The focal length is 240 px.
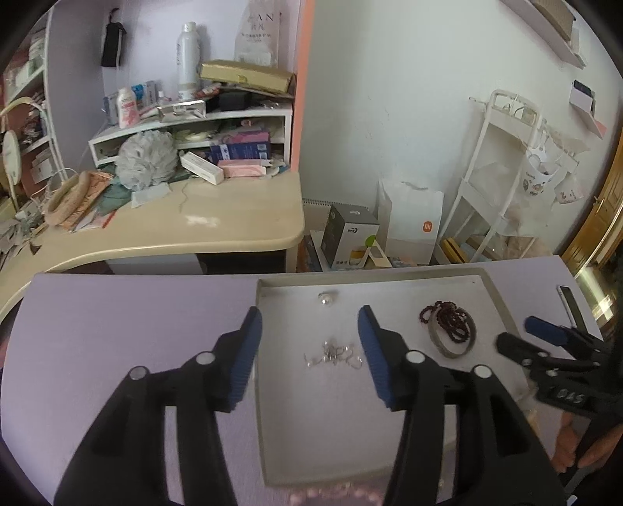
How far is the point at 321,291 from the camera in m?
0.25

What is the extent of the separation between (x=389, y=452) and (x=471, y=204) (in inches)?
30.77

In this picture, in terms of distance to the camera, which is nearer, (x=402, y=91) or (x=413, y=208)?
(x=402, y=91)

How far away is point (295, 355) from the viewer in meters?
0.20

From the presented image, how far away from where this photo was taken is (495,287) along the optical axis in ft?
0.82

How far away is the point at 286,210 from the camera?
0.36 meters

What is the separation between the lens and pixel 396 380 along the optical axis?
6.8 cm

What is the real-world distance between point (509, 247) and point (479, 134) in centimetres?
59.5

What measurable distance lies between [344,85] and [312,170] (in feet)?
0.94

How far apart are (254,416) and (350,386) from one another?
0.09 m

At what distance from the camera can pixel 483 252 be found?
0.79m

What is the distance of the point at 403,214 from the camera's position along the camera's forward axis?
29.60 inches

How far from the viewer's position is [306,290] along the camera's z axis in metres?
0.24

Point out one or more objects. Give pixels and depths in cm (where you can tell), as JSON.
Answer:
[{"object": "pink bead strand", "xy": [335, 496]}, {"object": "cluttered cream desk", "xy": [175, 230], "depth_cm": 31.4}, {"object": "shallow grey tray", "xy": [389, 277], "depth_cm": 25.6}, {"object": "white rack", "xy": [502, 175], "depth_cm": 52.4}, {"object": "silver chain", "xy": [334, 353]}, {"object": "dark red bead strand", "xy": [450, 319]}]

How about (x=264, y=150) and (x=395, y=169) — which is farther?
(x=395, y=169)

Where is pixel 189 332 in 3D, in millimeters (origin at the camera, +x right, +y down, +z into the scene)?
(-117, 76, 202)

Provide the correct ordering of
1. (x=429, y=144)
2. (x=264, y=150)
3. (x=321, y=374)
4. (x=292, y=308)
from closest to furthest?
(x=321, y=374)
(x=292, y=308)
(x=264, y=150)
(x=429, y=144)

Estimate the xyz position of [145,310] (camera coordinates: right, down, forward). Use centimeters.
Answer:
(-17.8, 6.0, 20.9)
